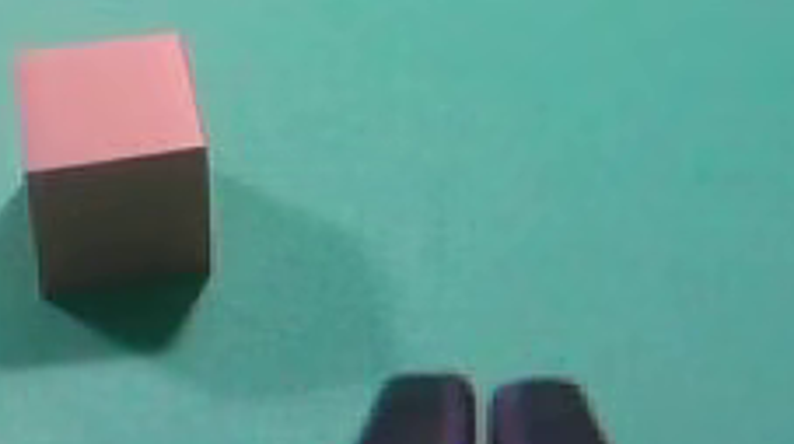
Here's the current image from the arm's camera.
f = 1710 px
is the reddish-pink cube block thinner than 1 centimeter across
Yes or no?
no
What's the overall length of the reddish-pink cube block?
I'd say 4.1 centimeters.
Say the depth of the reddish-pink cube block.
Approximately 28.9 centimeters.
